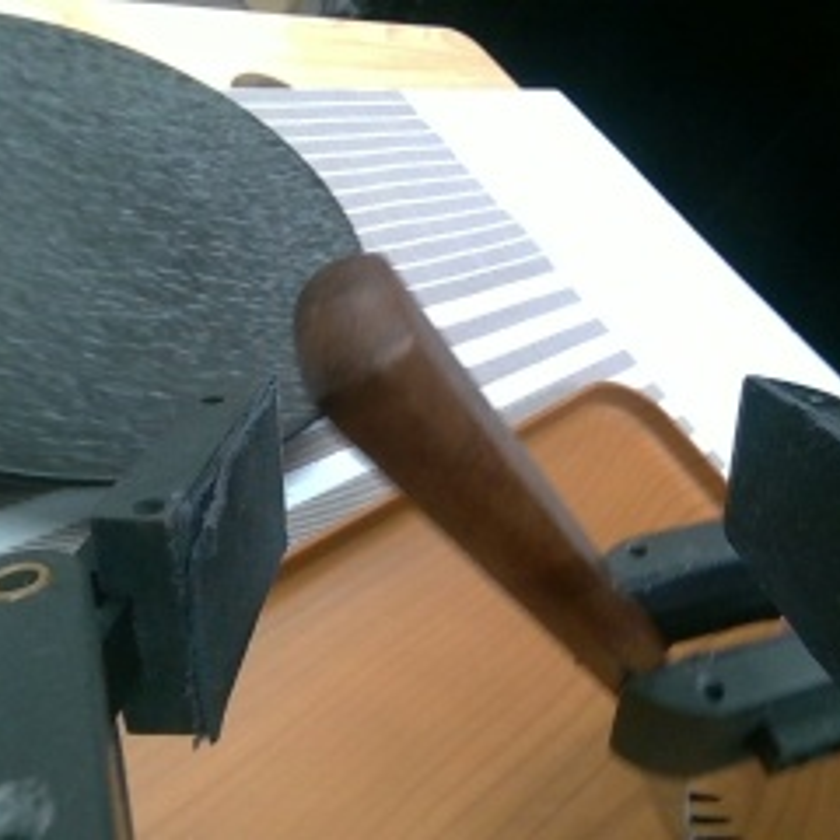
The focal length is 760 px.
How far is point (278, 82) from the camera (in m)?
0.436
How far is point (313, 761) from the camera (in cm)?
19.9
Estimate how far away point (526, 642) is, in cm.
25.4
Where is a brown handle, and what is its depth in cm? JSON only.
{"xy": [390, 386], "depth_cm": 7.1}
